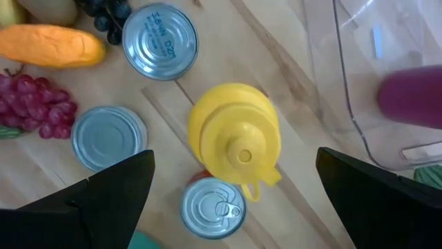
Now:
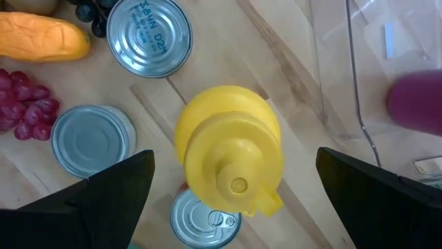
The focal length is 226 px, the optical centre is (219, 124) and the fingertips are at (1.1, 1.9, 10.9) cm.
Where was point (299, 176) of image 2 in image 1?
[298, 168]
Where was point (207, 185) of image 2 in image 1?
[219, 160]
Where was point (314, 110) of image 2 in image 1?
[311, 107]
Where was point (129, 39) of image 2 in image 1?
[142, 45]
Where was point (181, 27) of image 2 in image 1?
[188, 34]
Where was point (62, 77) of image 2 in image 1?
[80, 81]
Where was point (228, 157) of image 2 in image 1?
[235, 136]
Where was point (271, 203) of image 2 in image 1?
[271, 173]
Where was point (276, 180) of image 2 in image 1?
[275, 156]
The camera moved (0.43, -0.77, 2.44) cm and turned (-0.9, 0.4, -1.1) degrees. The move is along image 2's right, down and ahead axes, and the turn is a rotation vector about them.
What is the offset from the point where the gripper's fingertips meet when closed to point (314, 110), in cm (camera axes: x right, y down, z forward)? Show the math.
Same point in image 1: (311, 107)
Lens distortion: small
Without the rotation = (311, 107) rotated by (0.9, -0.4, 1.1) degrees = (310, 105)
Disparity in y = 105 - 110 = -5 px, too small to triangulate
Depth ~ 28.0 cm
Right of the camera = (x - centre x) * depth / focal length = (314 - 219) * 28.0 / 226 = 11.8 cm
Down from the camera = (y - centre y) * depth / focal length = (110 - 124) * 28.0 / 226 = -1.7 cm
From the fingertips = (right, down, depth) - fingertips = (11.8, -1.7, 28.0) - (1.1, 1.9, 10.9) = (10.7, -3.6, 17.1) cm
Would closing now pinch that exact spot? no
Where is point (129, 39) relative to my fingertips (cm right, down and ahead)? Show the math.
Same point in image 1: (142, 45)
Lens distortion: small, but the point shifts too little to triangulate reliably
Depth ~ 22.1 cm
Right of the camera ~ -8.8 cm
Down from the camera ~ -8.5 cm
From the fingertips = (right, down, depth) - fingertips = (-8.8, -8.5, 22.1) - (1.1, 1.9, 10.9) = (-9.9, -10.4, 11.2) cm
Would closing now pinch that exact spot? no
